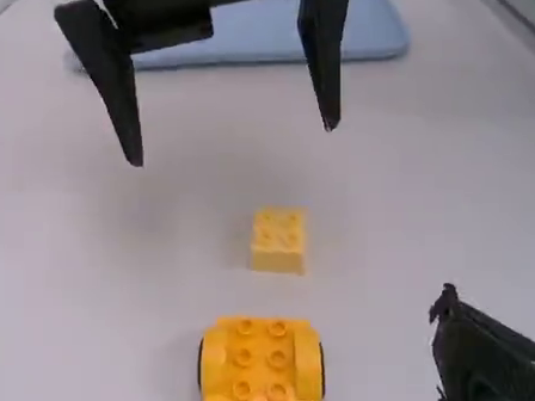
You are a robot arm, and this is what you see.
Q: How far is the small yellow brick from my fingertips?
A: 336 mm
B: 196 mm
C: 574 mm
D: 982 mm
A: B
